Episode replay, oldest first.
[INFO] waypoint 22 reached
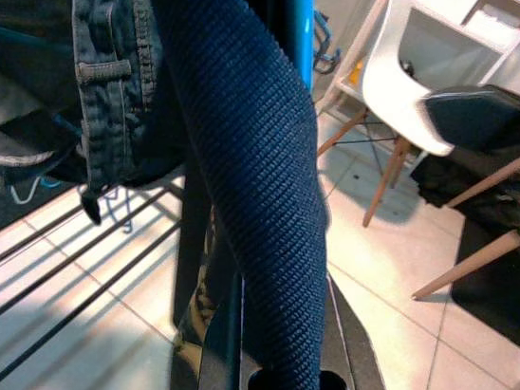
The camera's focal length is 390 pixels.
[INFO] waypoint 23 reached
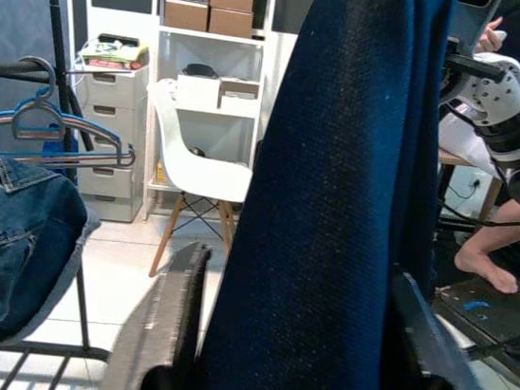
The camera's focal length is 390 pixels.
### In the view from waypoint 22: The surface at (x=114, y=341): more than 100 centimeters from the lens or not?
Nope

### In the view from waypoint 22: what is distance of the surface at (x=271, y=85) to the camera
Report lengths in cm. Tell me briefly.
The depth is 6.3 centimeters.

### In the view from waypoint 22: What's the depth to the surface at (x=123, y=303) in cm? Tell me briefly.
Around 92.3 centimeters.

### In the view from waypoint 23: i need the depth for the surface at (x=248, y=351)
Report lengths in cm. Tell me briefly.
Approximately 6.7 centimeters.

